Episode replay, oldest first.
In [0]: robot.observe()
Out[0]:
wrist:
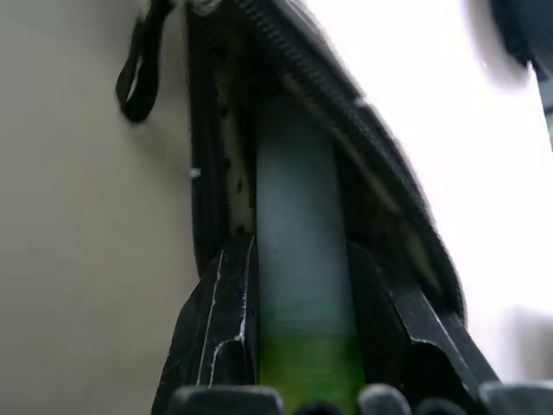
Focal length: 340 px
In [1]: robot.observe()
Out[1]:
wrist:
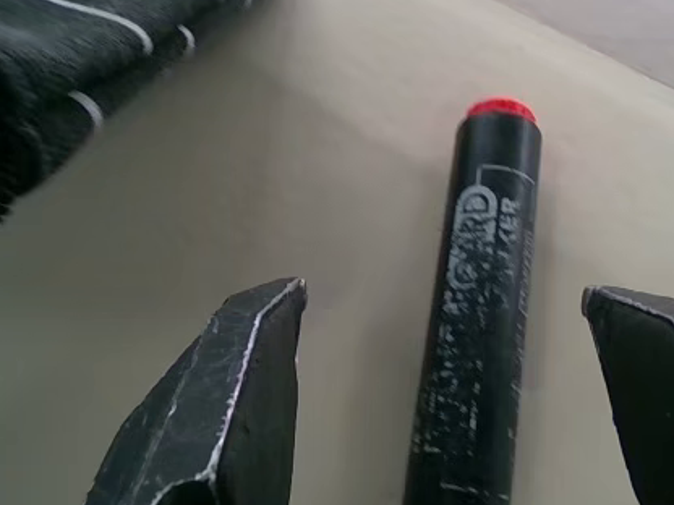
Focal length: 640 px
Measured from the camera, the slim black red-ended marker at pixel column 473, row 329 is 117 mm away.
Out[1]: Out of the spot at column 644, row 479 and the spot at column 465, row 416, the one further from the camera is the spot at column 465, row 416.
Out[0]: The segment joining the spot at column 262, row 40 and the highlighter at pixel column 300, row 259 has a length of 53 mm.
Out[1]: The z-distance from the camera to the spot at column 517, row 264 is 124 mm.
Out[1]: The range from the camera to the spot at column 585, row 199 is 142 mm.
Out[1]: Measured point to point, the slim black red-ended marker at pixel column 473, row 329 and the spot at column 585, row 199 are 48 mm apart.
